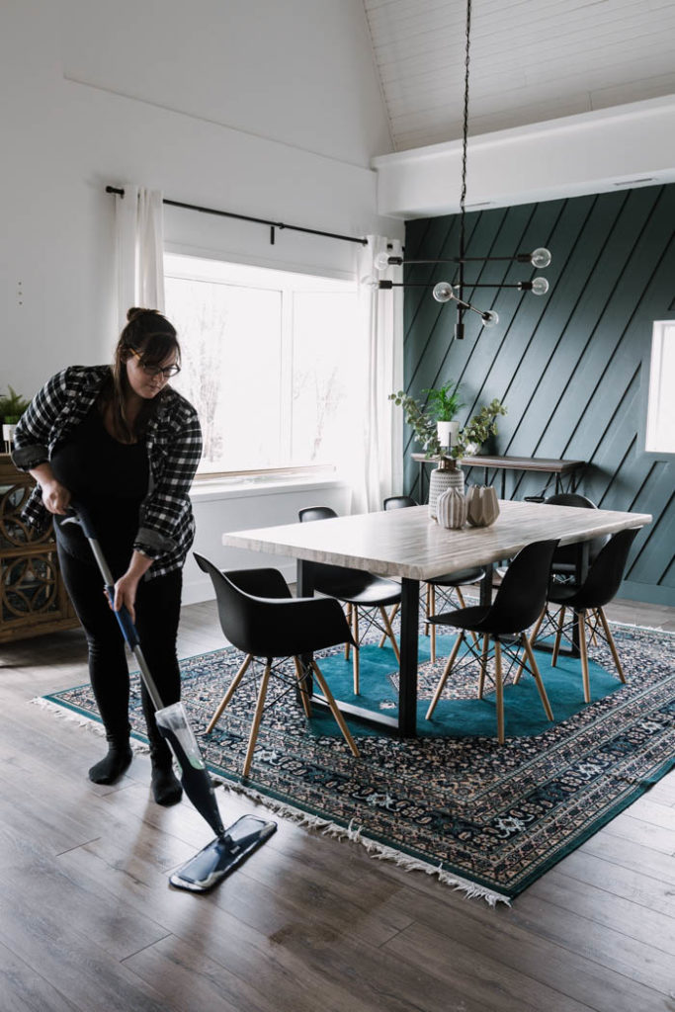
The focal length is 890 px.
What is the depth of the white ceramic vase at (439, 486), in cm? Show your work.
Endpoints: (437, 465), (437, 519)
Actual size: about 26.1 cm
Apparent size = 519 - 465 = 54 px
Distance from the camera = focal length * actual size / apparent size = 890 * 26.1 / 54 = 430.2 cm
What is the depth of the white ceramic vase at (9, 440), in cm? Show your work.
Endpoints: (9, 423), (6, 453)
Actual size: about 14.1 cm
Apparent size = sqrt((9 - 6)^2 + (453 - 423)^2) = 30 px
Distance from the camera = focal length * actual size / apparent size = 890 * 14.1 / 30 = 418.3 cm
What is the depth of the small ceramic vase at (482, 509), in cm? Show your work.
Endpoints: (482, 486), (482, 528)
Actual size: about 19.2 cm
Apparent size = 528 - 486 = 42 px
Distance from the camera = focal length * actual size / apparent size = 890 * 19.2 / 42 = 406.9 cm
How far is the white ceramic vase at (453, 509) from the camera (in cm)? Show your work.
Endpoints: (451, 487), (451, 530)
Actual size: about 19.3 cm
Apparent size = 530 - 487 = 43 px
Distance from the camera = focal length * actual size / apparent size = 890 * 19.3 / 43 = 399.5 cm
